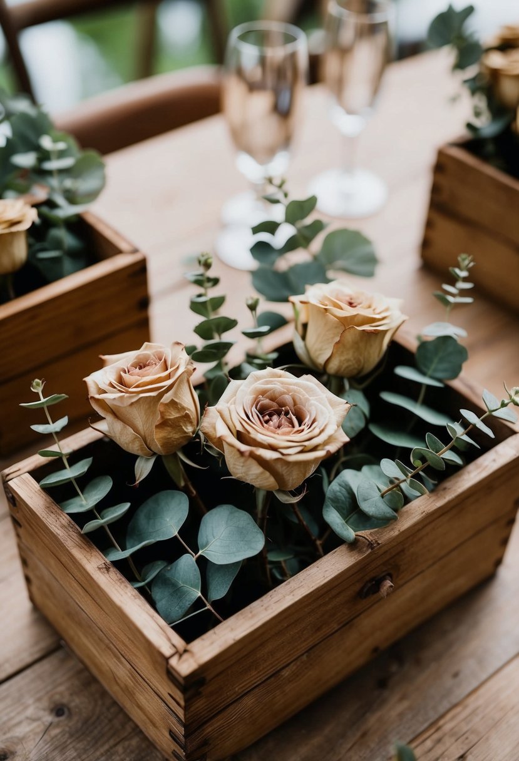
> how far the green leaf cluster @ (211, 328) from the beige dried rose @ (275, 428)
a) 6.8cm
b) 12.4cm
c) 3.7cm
b) 12.4cm
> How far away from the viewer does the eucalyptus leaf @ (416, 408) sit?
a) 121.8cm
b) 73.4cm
b) 73.4cm
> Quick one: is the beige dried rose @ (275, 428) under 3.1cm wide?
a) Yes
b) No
b) No
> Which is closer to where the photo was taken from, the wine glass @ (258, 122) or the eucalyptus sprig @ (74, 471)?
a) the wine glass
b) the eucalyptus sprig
b) the eucalyptus sprig
